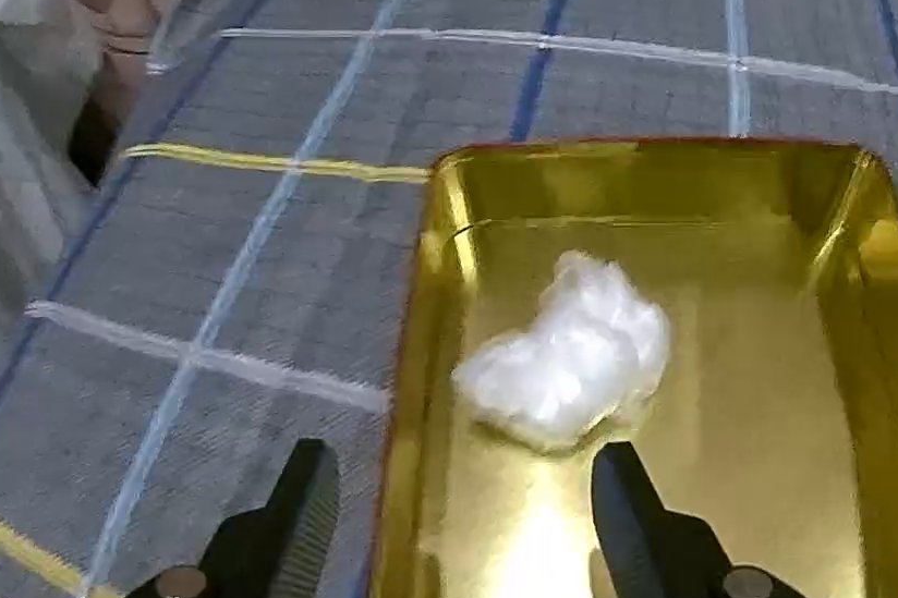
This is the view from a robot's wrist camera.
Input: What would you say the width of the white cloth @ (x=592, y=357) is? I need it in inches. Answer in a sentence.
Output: To grasp the white cloth @ (x=592, y=357), the gripper must open about 2.5 inches.
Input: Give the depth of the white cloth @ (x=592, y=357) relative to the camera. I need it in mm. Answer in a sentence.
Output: The white cloth @ (x=592, y=357) sits 207 millimeters from the camera.
